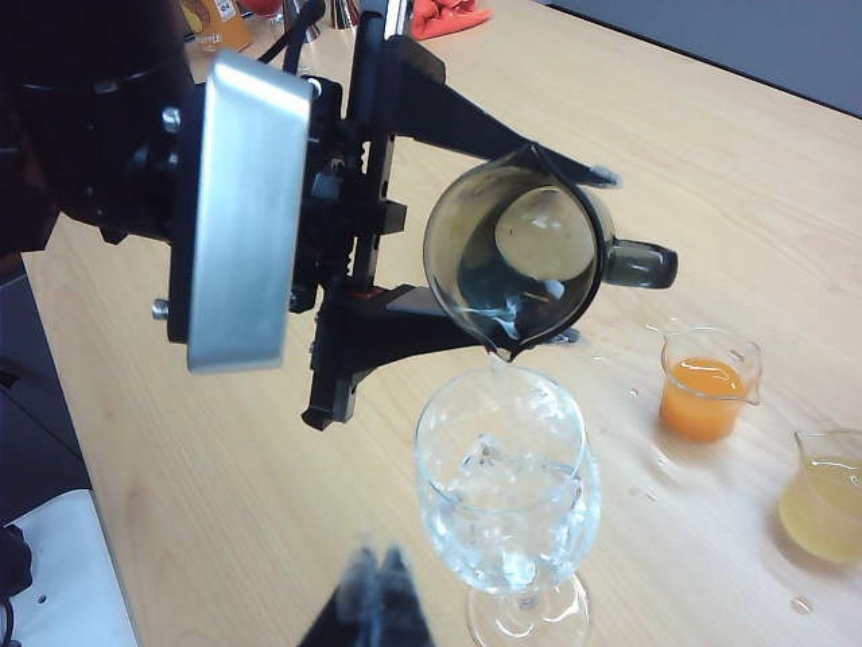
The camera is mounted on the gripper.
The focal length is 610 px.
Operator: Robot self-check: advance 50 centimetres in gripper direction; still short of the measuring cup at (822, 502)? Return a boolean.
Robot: false
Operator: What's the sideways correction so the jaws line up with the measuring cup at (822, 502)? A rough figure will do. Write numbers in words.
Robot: right by twenty-two centimetres
